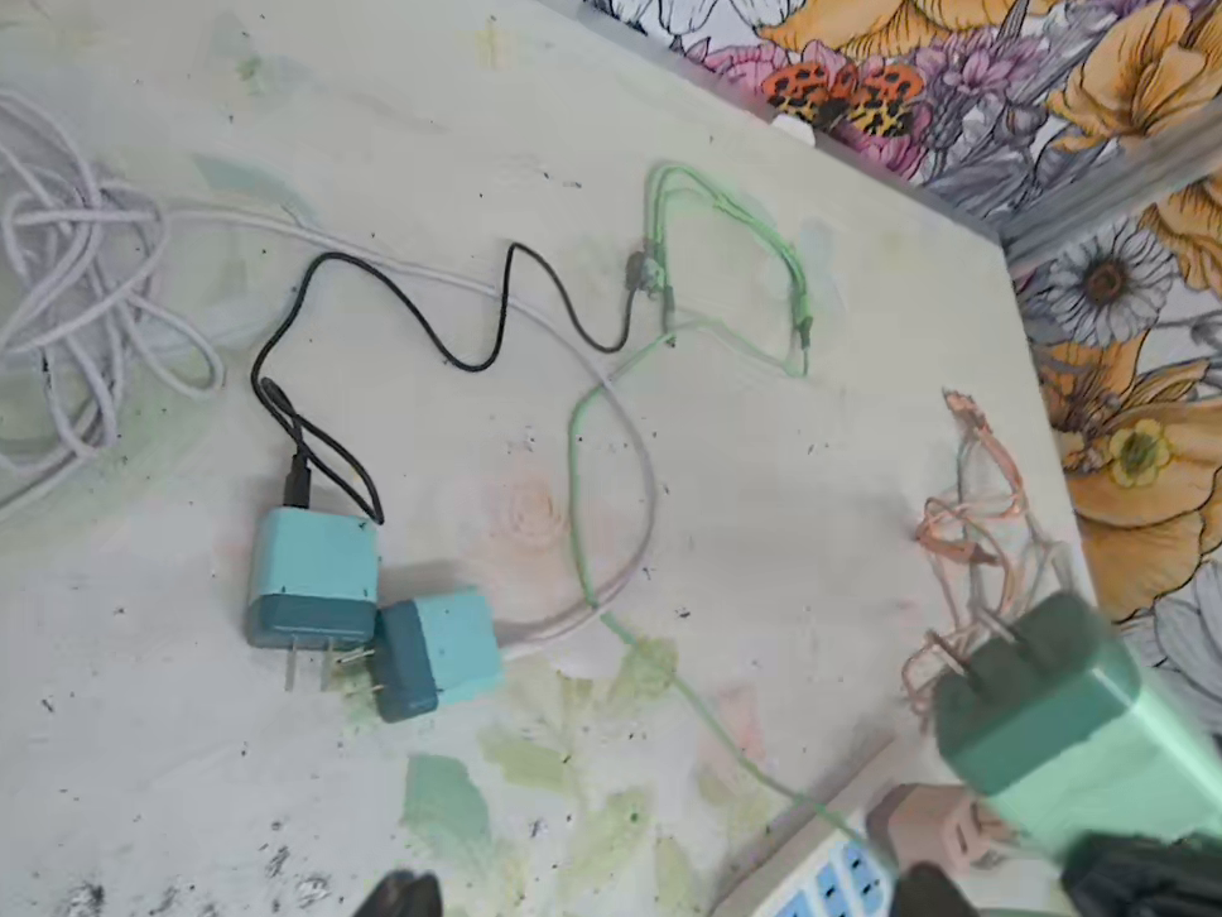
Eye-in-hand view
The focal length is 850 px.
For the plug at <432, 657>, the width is 0.048 m.
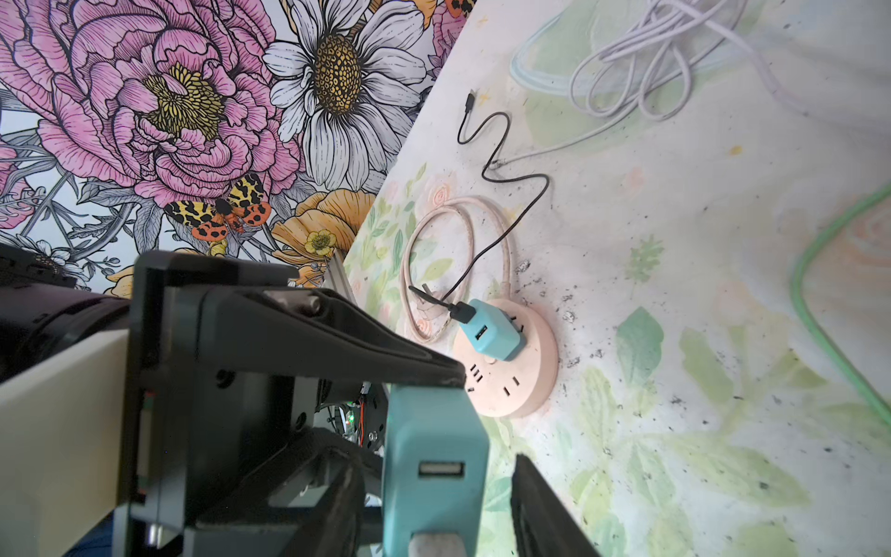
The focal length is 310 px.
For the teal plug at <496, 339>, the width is 0.048 m.
